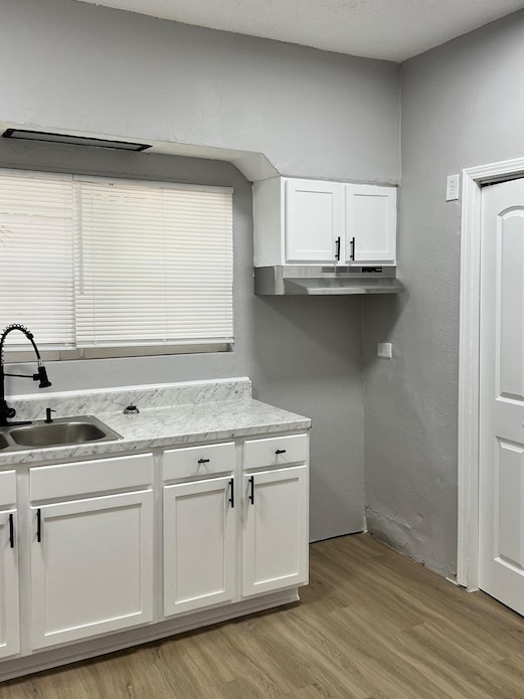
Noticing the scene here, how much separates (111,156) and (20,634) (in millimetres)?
2133

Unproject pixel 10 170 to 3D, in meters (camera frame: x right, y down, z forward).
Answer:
(-1.14, -0.81, 2.97)

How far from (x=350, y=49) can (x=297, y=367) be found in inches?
67.9

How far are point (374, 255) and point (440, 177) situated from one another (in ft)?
1.71

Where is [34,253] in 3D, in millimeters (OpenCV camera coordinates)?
(-1058, -445, 3070)

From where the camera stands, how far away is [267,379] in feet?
12.2

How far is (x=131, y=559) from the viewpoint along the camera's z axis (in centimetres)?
272

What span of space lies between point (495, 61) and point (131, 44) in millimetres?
1659

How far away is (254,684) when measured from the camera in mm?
2559

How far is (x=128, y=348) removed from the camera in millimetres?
3349

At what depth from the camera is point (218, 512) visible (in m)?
2.92

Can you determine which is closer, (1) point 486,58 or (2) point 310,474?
(1) point 486,58

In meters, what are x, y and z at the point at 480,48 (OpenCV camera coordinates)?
(1.03, -1.42, 3.10)

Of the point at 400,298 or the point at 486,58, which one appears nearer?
the point at 486,58

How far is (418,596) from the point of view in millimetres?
3266

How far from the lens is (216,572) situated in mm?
2932

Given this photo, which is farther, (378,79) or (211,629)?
(378,79)

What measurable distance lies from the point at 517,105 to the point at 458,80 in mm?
419

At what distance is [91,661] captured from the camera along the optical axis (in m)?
2.71

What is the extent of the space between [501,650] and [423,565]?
82 centimetres

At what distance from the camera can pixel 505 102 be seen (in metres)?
2.99
